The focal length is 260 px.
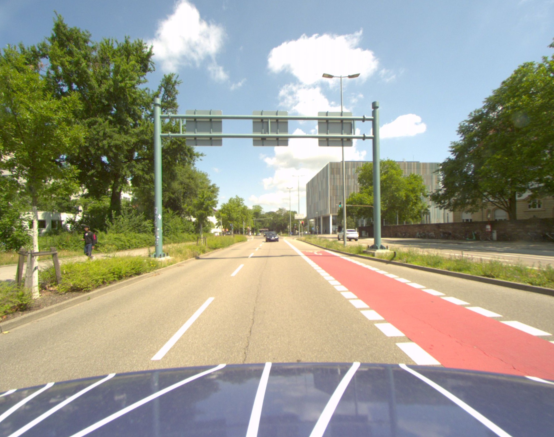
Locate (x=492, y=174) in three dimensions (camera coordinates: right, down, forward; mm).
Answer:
(18363, -3701, 23252)

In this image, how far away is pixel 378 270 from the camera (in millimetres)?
9675

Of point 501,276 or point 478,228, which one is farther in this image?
point 478,228

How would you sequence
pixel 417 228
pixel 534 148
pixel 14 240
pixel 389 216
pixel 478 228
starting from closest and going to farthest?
pixel 14 240 → pixel 534 148 → pixel 478 228 → pixel 417 228 → pixel 389 216

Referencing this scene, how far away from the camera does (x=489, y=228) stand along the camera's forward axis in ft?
98.7

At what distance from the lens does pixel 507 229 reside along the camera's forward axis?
28588 mm

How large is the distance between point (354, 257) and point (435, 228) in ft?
101

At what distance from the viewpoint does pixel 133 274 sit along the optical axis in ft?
28.2

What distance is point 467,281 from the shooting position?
7061 millimetres

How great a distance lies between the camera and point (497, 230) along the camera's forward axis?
29404mm

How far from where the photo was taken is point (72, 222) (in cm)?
2804

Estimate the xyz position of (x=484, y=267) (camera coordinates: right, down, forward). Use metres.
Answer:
(6.87, 1.65, 8.84)

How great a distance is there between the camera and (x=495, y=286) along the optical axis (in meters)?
6.35

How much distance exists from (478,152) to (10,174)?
35438mm

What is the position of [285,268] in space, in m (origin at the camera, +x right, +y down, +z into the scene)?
(0.30, 2.15, 10.90)

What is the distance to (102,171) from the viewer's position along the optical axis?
2140cm

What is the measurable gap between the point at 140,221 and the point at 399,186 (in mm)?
44769

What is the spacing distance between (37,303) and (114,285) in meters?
2.05

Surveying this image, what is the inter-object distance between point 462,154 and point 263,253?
26.2m

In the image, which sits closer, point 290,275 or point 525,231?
point 290,275

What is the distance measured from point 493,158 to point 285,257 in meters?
21.5

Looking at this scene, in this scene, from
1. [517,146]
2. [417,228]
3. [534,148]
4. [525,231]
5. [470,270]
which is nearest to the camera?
[470,270]

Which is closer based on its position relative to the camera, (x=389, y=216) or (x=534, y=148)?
(x=534, y=148)
